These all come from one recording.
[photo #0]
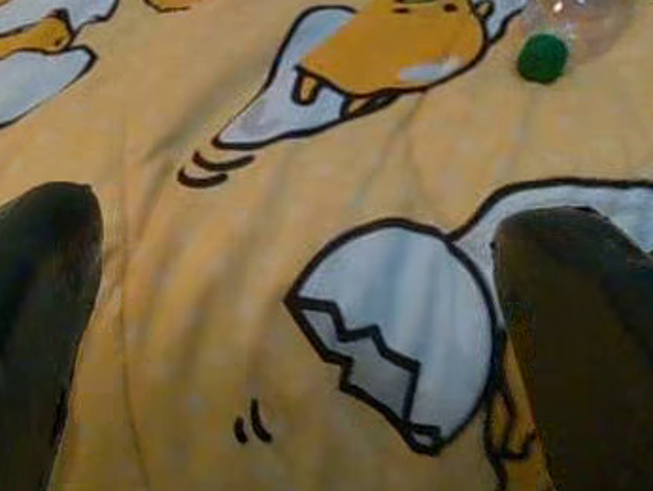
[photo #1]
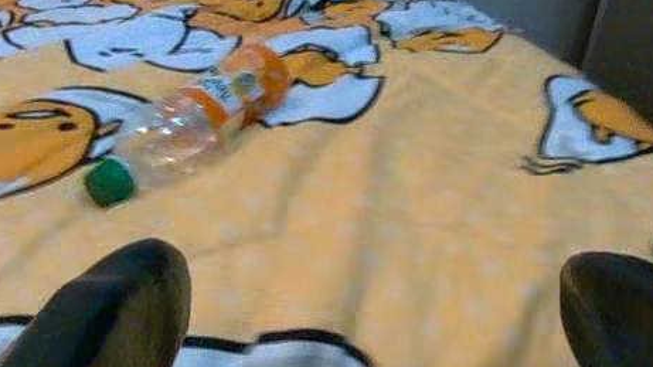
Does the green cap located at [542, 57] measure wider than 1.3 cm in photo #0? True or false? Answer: True
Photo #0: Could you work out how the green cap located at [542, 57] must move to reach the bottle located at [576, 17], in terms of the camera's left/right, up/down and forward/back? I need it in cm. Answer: 4.0 cm right, then 3.2 cm up, then 4.3 cm forward
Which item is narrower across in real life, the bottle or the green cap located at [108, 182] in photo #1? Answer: The green cap
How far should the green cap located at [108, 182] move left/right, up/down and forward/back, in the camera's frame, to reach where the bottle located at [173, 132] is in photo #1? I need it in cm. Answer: 2.8 cm right, then 3.7 cm up, then 4.4 cm forward
